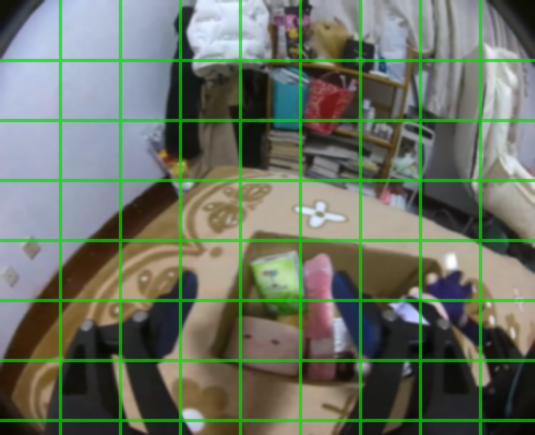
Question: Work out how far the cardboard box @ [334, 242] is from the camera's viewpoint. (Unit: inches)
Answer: 8.5 inches.

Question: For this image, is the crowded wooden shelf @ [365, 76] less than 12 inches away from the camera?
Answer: No.

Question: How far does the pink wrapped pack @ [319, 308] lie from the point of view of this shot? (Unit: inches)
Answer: 7.3 inches.

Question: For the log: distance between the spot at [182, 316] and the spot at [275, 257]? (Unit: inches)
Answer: 6.2 inches.

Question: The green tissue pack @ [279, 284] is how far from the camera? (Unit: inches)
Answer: 8.7 inches.

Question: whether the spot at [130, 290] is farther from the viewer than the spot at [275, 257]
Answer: Yes.

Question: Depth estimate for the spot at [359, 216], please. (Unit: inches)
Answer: 16.9 inches.

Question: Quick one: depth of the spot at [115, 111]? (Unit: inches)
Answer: 28.6 inches.

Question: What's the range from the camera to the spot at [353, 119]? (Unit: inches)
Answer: 38.2 inches.

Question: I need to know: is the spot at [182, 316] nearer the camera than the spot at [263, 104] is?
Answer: Yes.

